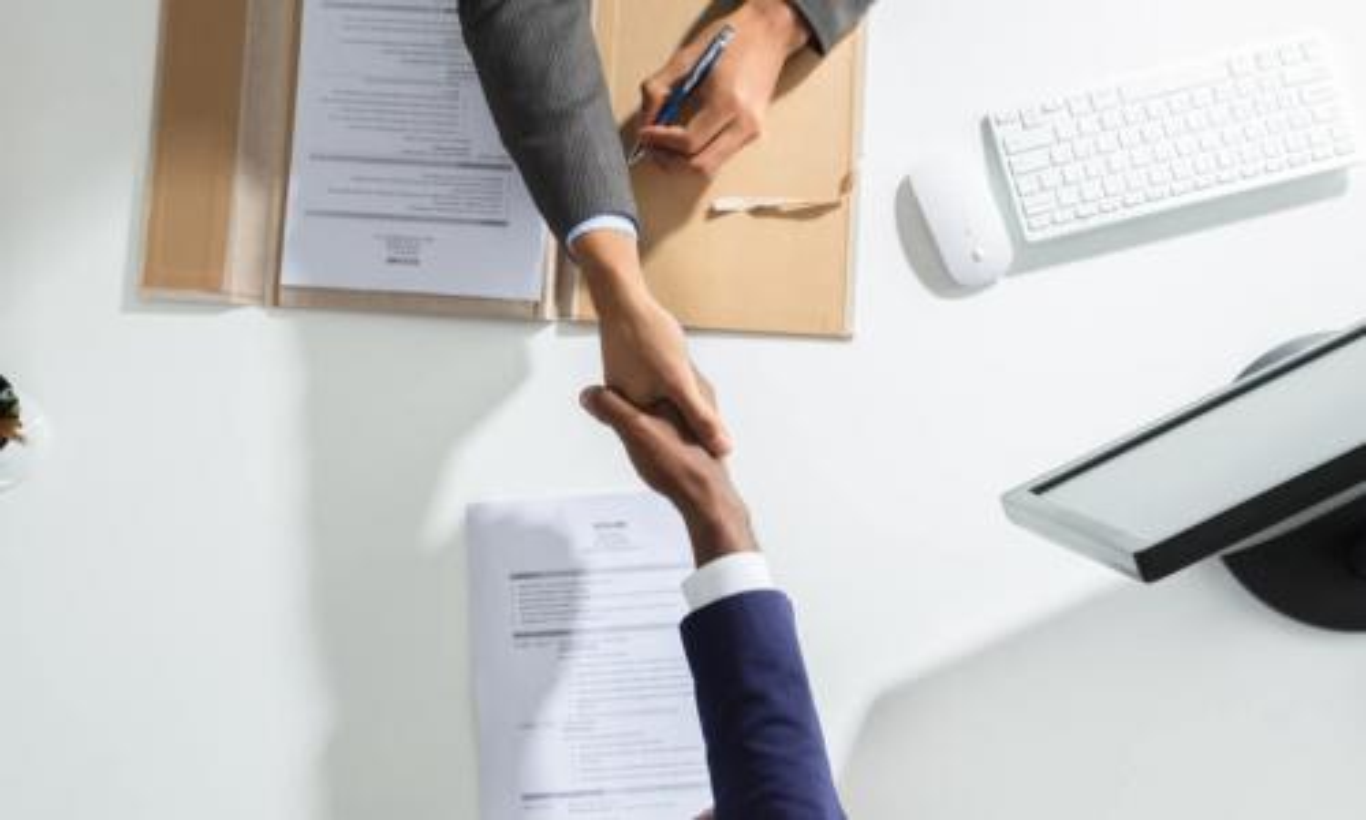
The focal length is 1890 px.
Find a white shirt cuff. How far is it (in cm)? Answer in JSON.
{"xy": [728, 580], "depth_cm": 135.7}
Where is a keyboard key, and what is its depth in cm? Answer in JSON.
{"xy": [1173, 83], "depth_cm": 150.2}
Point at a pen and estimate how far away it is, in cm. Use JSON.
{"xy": [687, 86], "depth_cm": 147.1}
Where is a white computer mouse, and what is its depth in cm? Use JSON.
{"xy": [963, 222], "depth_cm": 149.9}
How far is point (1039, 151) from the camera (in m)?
1.505
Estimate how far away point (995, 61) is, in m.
1.525
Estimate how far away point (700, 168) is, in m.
1.491
